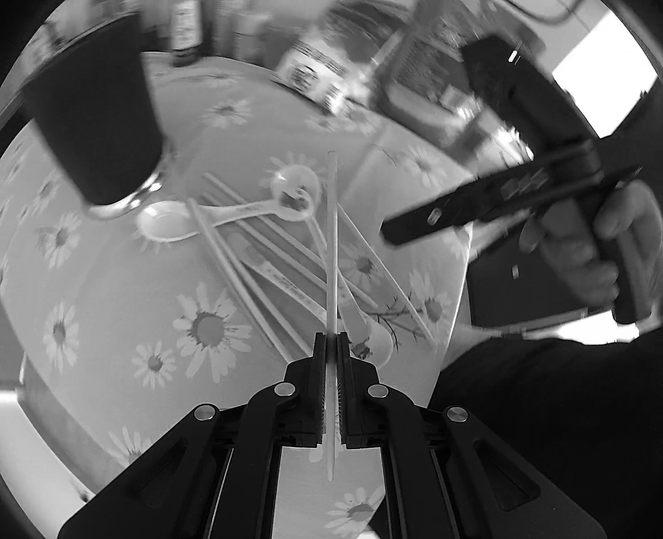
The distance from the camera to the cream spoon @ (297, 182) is 21.1 centimetres.
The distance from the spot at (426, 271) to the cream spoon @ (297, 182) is 14.3 centimetres.
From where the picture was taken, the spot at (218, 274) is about 18.3 centimetres away.
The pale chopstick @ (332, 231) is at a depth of 14.8 centimetres.
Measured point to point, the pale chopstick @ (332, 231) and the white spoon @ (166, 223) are 13.2 centimetres apart.
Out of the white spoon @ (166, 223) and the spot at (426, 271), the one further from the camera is the spot at (426, 271).
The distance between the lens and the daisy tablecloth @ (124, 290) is 15.7 centimetres.
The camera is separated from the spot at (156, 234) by 16.0 centimetres.
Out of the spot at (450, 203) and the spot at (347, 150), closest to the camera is the spot at (450, 203).
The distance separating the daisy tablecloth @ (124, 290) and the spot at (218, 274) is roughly 8.6 centimetres.
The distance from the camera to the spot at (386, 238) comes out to 15.4 centimetres.
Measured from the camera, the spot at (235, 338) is 17.2 centimetres away.
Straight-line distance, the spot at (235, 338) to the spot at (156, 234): 10.1 centimetres.
